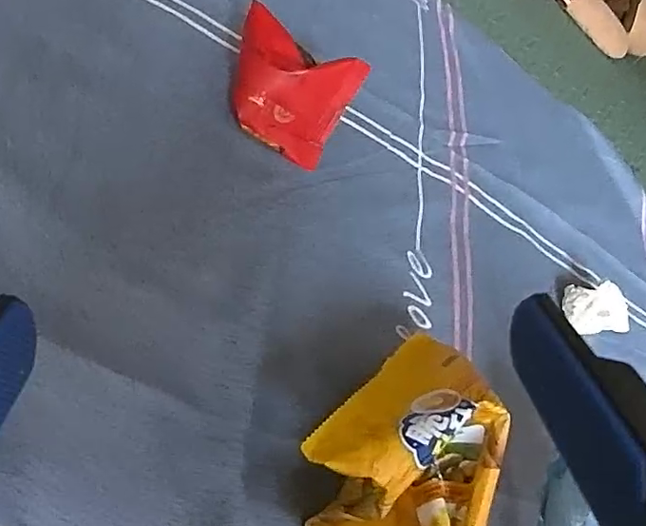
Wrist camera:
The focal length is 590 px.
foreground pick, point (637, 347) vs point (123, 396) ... Point (123, 396)
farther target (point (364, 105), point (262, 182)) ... Point (364, 105)
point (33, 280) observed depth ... 0.205 meters
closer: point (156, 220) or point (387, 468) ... Point (387, 468)
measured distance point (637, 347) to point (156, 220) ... 0.451 meters
